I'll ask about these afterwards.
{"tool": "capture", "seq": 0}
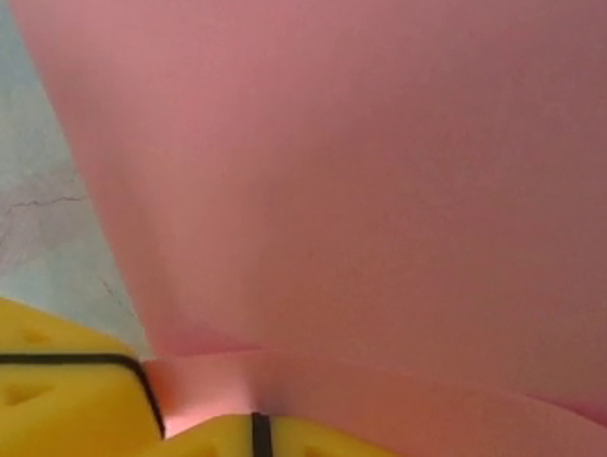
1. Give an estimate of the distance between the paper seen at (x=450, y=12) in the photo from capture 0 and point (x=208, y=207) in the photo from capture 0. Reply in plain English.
The distance is about 4 cm.
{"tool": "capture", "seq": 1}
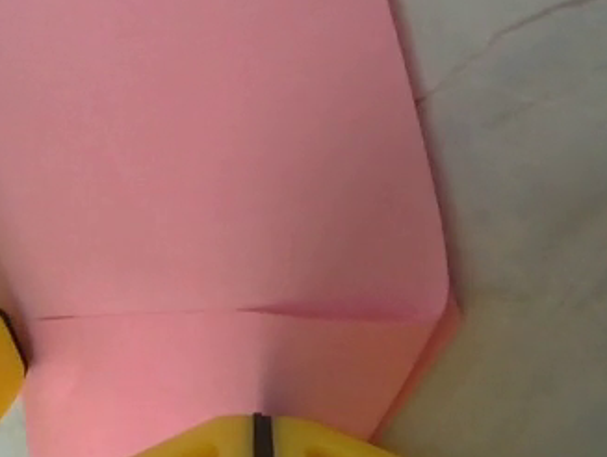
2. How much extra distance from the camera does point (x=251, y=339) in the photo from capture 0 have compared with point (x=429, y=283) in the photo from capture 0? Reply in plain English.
Roughly 2 cm.
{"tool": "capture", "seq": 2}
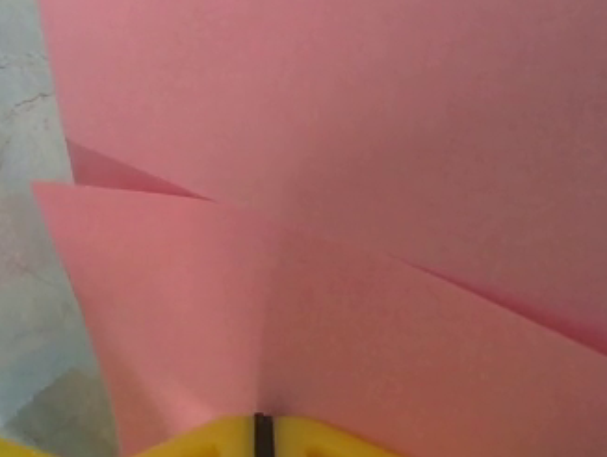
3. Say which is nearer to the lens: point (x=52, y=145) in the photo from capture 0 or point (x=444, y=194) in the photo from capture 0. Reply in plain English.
Point (x=444, y=194) in the photo from capture 0, it seems.
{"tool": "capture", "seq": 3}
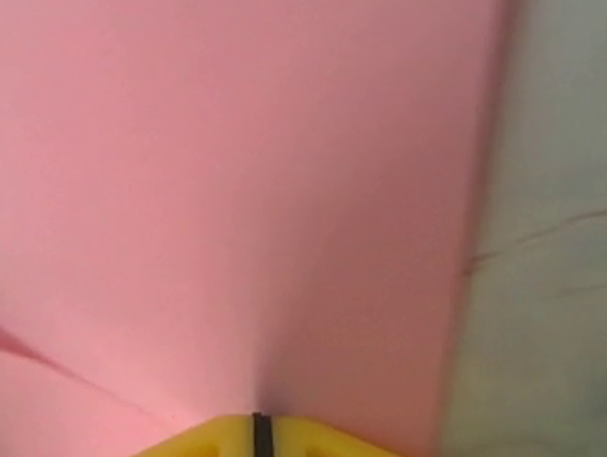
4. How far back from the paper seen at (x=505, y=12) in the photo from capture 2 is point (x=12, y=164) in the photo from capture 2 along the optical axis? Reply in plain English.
by 6 cm
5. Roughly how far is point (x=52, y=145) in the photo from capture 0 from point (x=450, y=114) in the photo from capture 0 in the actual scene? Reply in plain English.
I'd say 7 cm.
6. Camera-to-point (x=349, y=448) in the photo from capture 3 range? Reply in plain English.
8 cm from the camera.
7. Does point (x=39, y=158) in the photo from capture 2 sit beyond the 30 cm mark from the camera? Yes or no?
No.
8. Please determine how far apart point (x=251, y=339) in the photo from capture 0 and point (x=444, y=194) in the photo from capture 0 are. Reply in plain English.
Straight line: 4 cm.
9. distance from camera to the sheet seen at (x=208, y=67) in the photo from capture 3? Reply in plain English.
Around 8 cm.
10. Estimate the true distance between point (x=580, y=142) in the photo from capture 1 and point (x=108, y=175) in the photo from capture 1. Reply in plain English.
Close to 6 cm.
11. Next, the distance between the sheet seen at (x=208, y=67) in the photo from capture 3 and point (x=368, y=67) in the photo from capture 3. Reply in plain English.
Estimated: 2 cm.
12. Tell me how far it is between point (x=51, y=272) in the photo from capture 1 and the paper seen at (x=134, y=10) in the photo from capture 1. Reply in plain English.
Straight line: 5 cm.
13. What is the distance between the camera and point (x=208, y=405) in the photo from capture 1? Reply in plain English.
Roughly 10 cm from the viewpoint.
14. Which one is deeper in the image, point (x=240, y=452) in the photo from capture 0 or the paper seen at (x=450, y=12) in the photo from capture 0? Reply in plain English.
I'd go with point (x=240, y=452) in the photo from capture 0.
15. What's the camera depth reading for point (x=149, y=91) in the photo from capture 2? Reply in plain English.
About 9 cm from the camera.
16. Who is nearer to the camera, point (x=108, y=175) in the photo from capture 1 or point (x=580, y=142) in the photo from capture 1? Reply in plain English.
Point (x=580, y=142) in the photo from capture 1 is closest.
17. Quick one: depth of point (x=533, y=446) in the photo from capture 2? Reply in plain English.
Looks like 7 cm.
